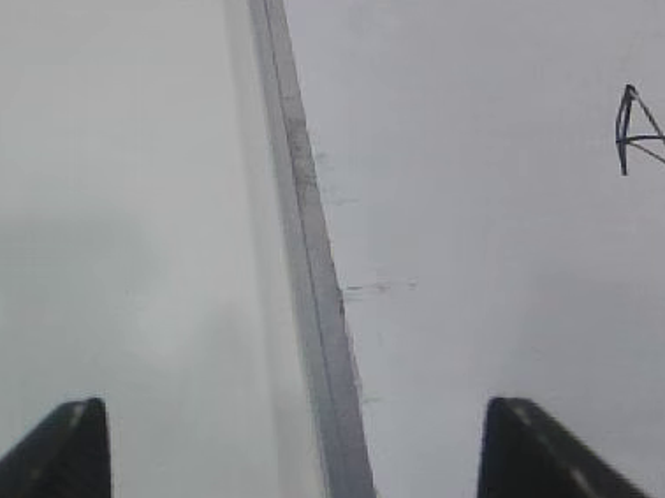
Please report the distance between the lens and the point at (570, 148). In cm, please. Return JSON.
=> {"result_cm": 42.8}
depth of the point at (254, 224)
In cm, please. Return JSON.
=> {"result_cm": 39.5}
What distance is the point at (14, 379) from the camera at? In cm, please. Return JSON.
=> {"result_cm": 34.0}
Which has the larger distance to the camera, the point at (437, 384) or the point at (148, 34)? Return JSON.
=> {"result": "point at (148, 34)"}
Tell me how far into the scene the point at (57, 271) sits, measured from the camera. In cm, please. Return JSON.
=> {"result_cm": 37.3}
Measure the point at (14, 379) to the point at (39, 329), straight line. In cm, please. Return JSON.
=> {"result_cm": 2.4}
